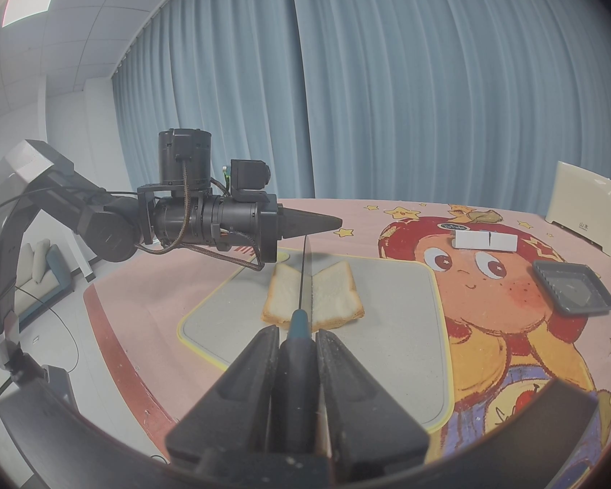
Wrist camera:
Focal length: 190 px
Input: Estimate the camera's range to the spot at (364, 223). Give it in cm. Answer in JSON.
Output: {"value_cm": 37.0}
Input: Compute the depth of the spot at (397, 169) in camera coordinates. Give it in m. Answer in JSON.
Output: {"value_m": 0.860}
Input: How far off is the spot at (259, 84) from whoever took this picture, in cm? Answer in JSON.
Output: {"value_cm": 87.3}
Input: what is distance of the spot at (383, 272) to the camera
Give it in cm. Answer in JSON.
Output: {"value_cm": 22.5}
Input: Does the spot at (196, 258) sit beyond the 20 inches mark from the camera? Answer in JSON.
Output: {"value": false}
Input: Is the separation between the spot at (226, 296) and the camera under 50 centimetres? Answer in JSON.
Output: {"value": true}
